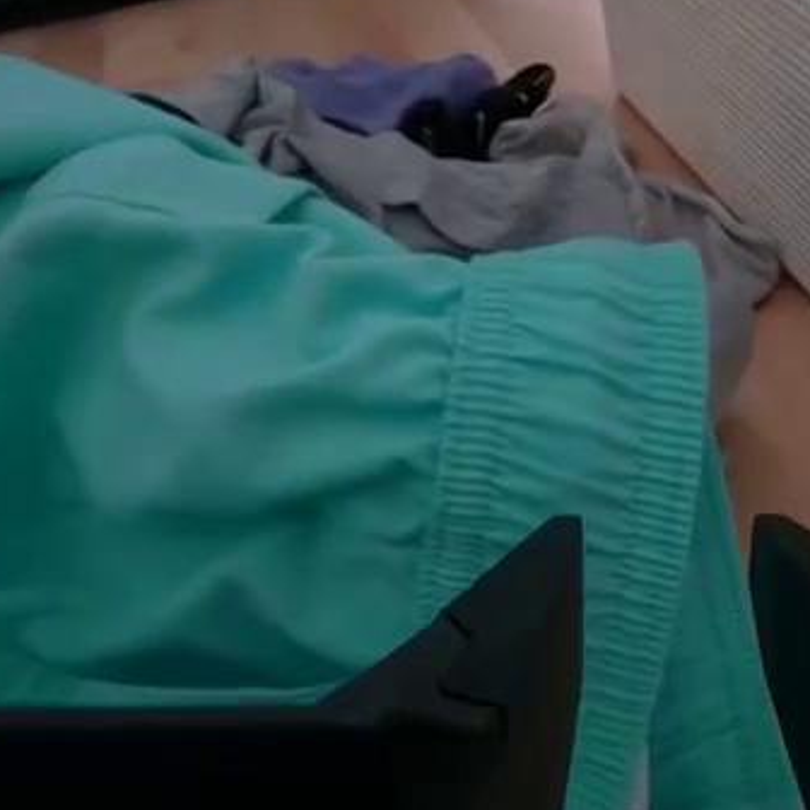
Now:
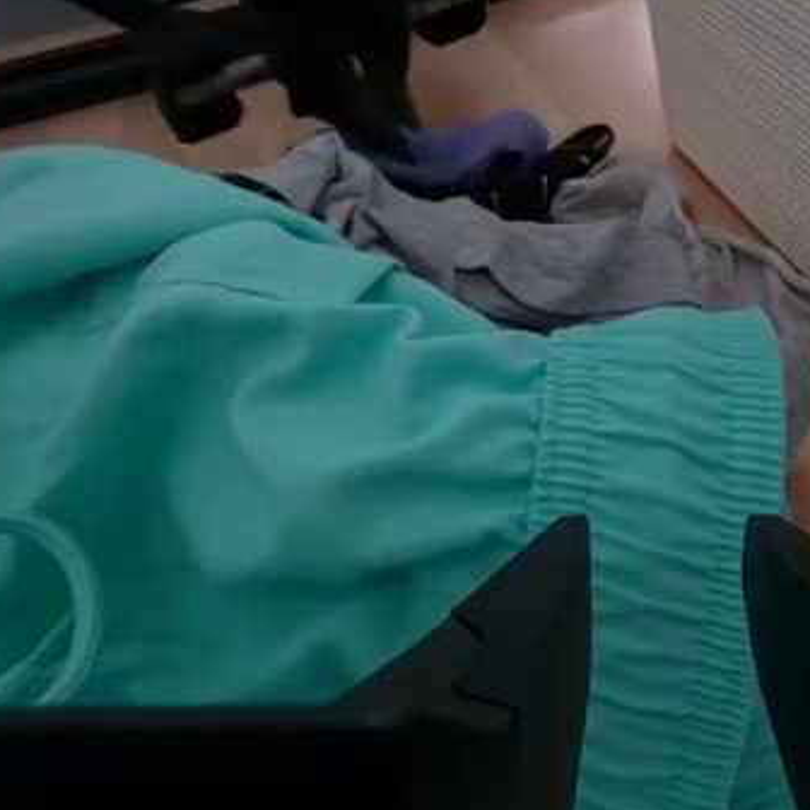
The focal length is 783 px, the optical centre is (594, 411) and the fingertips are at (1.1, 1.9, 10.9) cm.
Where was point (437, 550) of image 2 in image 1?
[343, 480]
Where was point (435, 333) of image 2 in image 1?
[344, 255]
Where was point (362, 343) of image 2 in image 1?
[268, 264]
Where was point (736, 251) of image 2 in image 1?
[678, 199]
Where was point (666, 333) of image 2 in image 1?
[590, 261]
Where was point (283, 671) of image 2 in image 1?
[183, 610]
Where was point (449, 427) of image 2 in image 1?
[357, 351]
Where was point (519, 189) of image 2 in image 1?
[455, 127]
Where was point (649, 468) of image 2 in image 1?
[566, 396]
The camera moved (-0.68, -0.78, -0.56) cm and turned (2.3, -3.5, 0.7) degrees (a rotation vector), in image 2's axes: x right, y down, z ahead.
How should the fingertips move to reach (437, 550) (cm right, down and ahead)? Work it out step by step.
Match in image 1: (343, 480)
Lens distortion: small
Without the rotation = (343, 480) rotated by (-2.3, 3.5, -0.7) degrees = (395, 513)
Disparity in x = 395 - 437 = -42 px
Pixels from centre = 395 - 594 = -199 px
Depth = (focal length * move right - pixels from centre * move ahead) / disparity = (783 * (-0.68) - (-199) * (-0.56)) / (-42) = (-532.44 - 111.44) / (-42) = -643.88 / (-42) = 15.3 cm
Right of the camera = (x - centre x) * depth / focal length = (437 - 594) * 15.3 / 783 = -3.1 cm
Down from the camera = (y - centre y) * depth / focal length = (550 - 411) * 15.3 / 783 = 2.7 cm
Offset = (right, down, depth) - fingertips = (-3.1, 2.7, 15.3) - (1.1, 1.9, 10.9) = (-4.2, 0.8, 4.4) cm
If I closed now, would that point be between the fingertips? no
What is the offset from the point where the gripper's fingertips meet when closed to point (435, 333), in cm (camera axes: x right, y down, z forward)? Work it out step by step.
Match in image 1: (344, 255)
Lens distortion: small
Without the rotation = (344, 255) rotated by (-2.3, 3.5, -0.7) degrees = (396, 293)
Disparity in y = 293 - 333 = -40 px
Pixels from centre = 293 - 411 = -118 px
Depth = (focal length * move down - pixels from centre * move ahead) / disparity = (783 * (-0.78) - (-118) * (-0.56)) / (-40) = (-610.74 - 66.08) / (-40) = -676.82 / (-40) = 16.9 cm
Right of the camera = (x - centre x) * depth / focal length = (435 - 594) * 16.9 / 783 = -3.4 cm
Down from the camera = (y - centre y) * depth / focal length = (333 - 411) * 16.9 / 783 = -1.7 cm
Offset = (right, down, depth) - fingertips = (-3.4, -1.7, 16.9) - (1.1, 1.9, 10.9) = (-4.5, -3.6, 6.0) cm
If I closed now, would that point be between the fingertips? no
